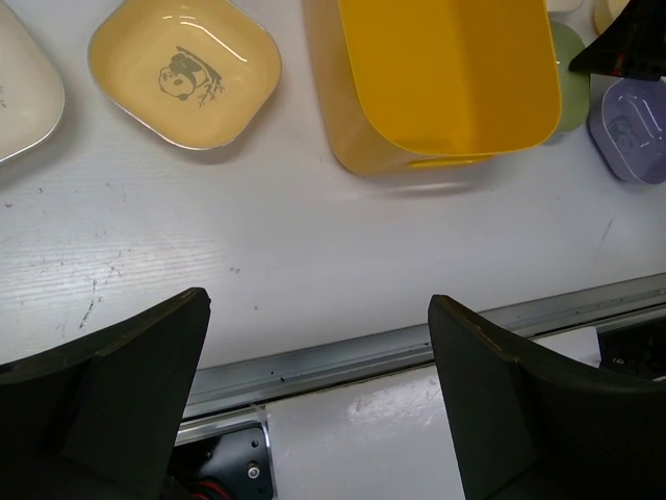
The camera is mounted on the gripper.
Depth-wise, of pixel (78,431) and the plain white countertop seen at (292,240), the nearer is pixel (78,431).
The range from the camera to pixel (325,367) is 400 millimeters.
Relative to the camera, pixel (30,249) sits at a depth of 332 millimeters.
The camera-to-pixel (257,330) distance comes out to 381 millimeters.
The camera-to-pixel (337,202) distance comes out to 418 millimeters.
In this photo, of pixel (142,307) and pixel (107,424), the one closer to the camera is pixel (107,424).
